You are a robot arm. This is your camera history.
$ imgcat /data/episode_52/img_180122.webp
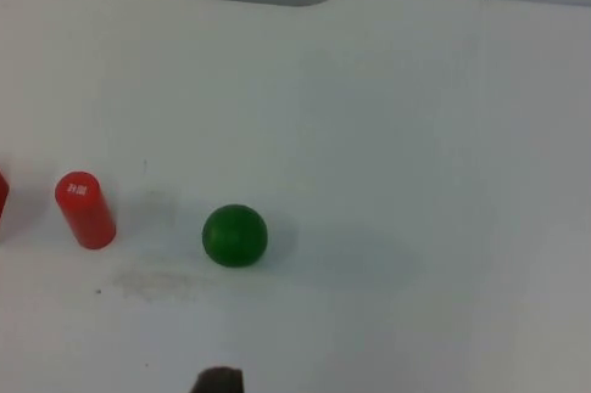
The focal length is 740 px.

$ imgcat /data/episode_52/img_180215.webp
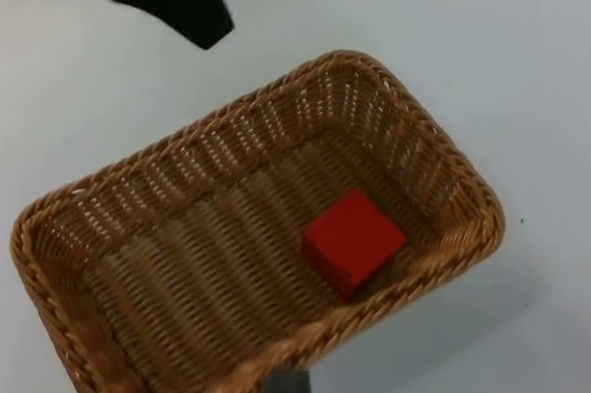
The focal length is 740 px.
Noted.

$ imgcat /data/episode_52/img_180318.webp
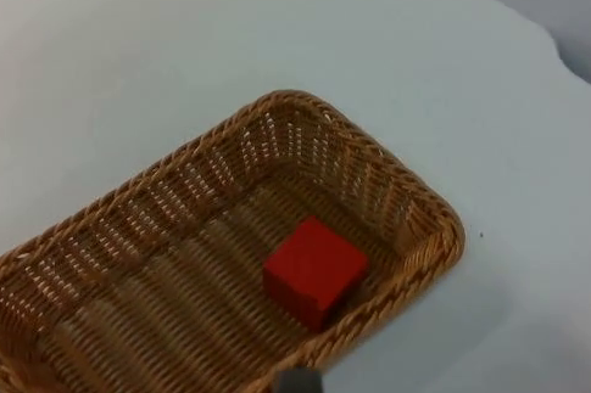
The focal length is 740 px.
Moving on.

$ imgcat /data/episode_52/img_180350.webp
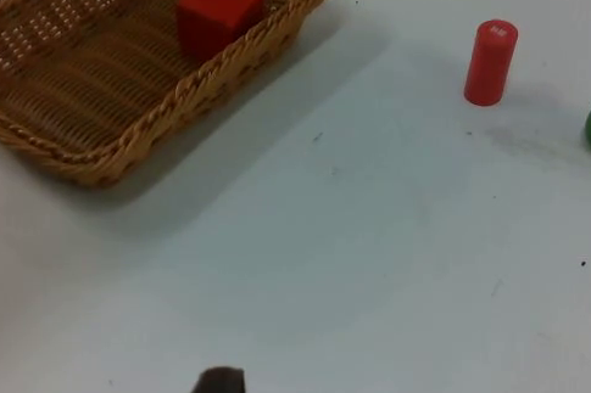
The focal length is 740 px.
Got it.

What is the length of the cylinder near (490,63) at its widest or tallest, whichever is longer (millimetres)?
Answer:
65
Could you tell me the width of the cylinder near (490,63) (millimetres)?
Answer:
28
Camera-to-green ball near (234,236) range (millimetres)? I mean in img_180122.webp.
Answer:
492
